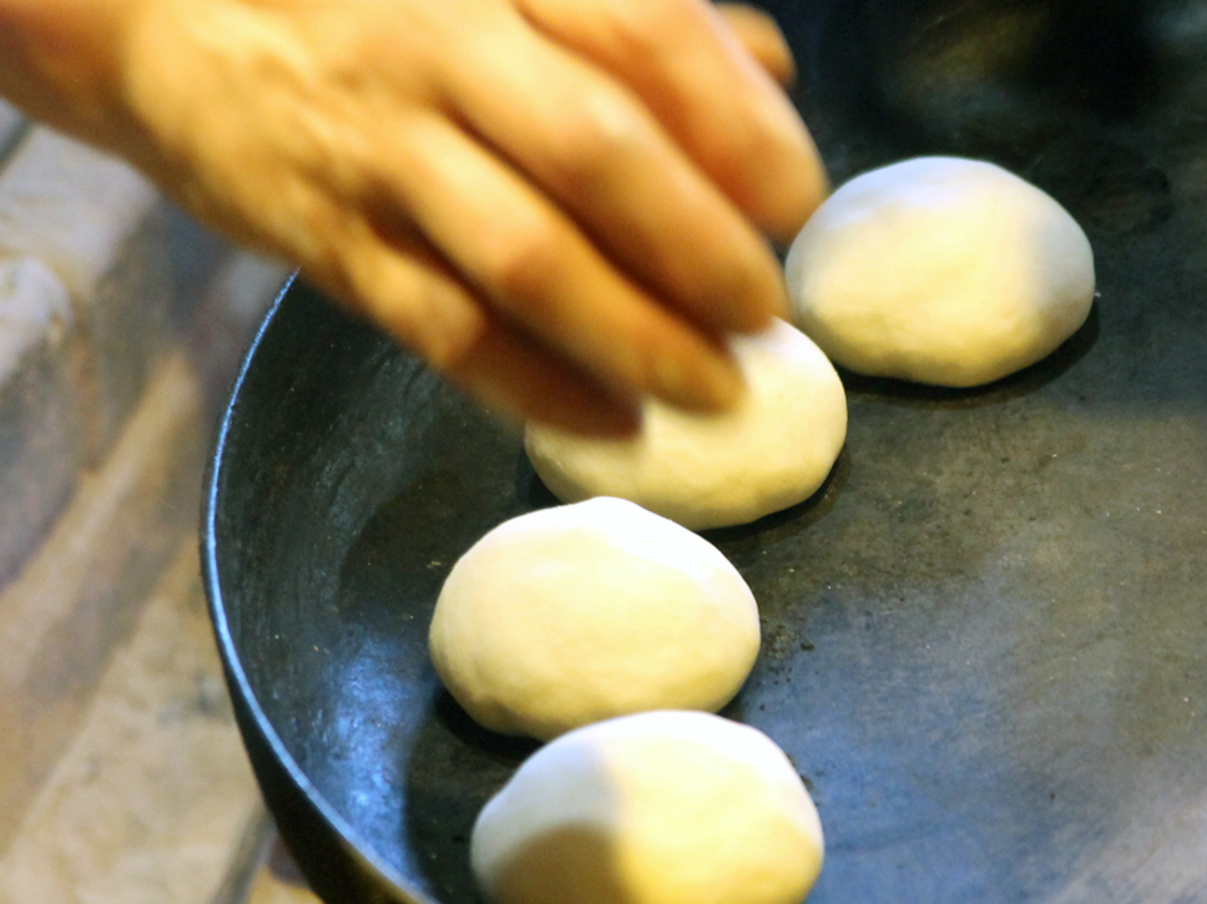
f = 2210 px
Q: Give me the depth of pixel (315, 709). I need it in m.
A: 0.519 m
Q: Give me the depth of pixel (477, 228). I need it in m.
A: 0.326 m
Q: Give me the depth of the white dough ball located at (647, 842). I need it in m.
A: 0.459 m
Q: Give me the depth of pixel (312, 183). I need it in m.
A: 0.339 m
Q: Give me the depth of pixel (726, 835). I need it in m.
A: 0.460 m
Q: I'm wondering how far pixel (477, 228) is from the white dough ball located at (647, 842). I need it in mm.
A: 176 mm
